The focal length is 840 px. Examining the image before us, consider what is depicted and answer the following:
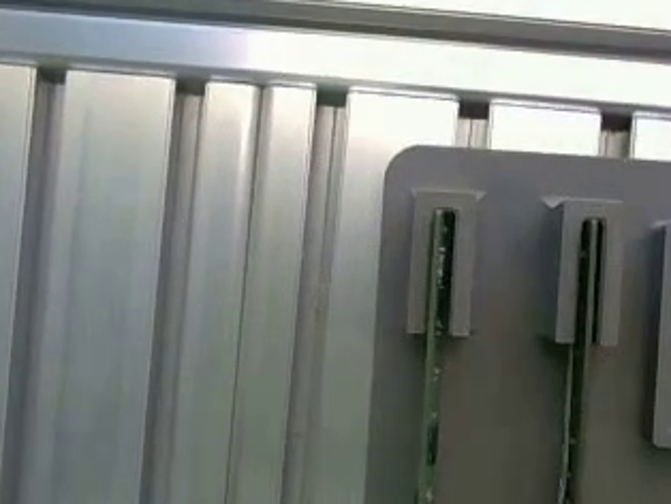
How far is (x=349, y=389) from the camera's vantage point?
0.761 ft

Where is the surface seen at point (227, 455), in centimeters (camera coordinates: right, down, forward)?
(-3.0, 5.7, 23.7)

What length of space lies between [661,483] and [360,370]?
0.09 meters

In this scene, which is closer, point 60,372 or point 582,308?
point 582,308

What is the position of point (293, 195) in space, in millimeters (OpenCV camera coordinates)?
(-11, -16, 238)

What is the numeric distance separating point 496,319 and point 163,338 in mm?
93

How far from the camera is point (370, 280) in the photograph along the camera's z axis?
0.23 metres

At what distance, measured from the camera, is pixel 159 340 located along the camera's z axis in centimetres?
24.0

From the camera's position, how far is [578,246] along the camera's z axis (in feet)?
0.66

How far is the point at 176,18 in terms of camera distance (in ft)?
0.82

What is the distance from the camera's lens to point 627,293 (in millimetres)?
218

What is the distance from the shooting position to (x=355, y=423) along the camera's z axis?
0.23 m

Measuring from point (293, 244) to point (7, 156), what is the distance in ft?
0.28

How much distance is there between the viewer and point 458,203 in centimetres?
20.4

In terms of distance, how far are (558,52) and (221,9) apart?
0.10 meters

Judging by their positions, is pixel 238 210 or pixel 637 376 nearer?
pixel 637 376
